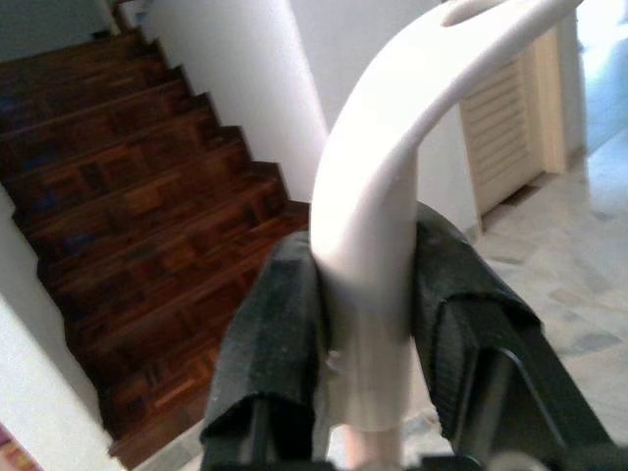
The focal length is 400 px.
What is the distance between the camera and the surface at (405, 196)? 0.066 m
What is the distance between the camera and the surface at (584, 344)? 0.926 m
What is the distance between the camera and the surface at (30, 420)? 0.858 m
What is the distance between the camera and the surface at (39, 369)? 0.856 m
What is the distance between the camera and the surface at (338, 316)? 0.079 m
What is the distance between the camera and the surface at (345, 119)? 0.063 m
